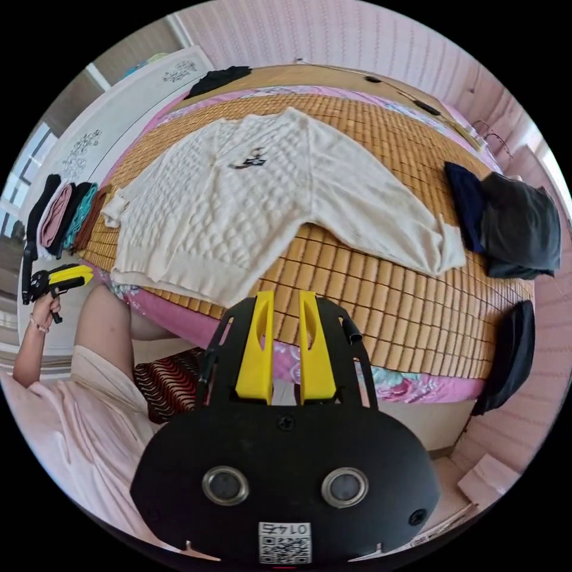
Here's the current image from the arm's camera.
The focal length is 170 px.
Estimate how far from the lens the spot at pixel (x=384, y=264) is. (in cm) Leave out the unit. 26.0
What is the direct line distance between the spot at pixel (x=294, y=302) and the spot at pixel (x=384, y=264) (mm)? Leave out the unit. 172
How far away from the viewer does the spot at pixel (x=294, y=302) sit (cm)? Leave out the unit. 26.9
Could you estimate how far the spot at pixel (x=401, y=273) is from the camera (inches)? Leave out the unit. 10.0
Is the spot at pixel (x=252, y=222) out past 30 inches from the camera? no
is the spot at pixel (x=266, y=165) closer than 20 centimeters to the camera no
